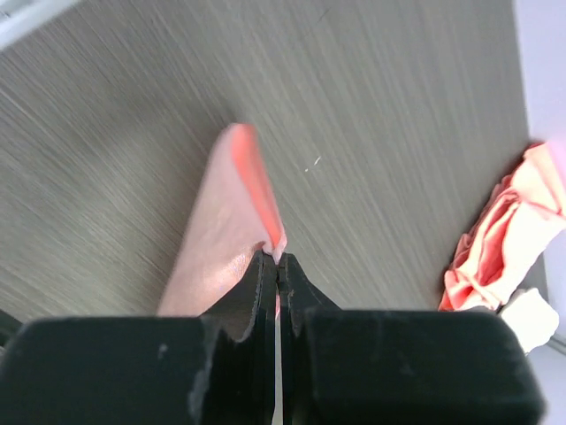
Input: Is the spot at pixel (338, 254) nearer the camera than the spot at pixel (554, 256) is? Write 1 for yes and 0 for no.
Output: 1
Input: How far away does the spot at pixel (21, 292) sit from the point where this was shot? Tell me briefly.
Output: Roughly 30.9 centimetres from the viewpoint.
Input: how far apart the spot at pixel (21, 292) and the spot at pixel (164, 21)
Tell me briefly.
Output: Estimated: 27.1 centimetres.
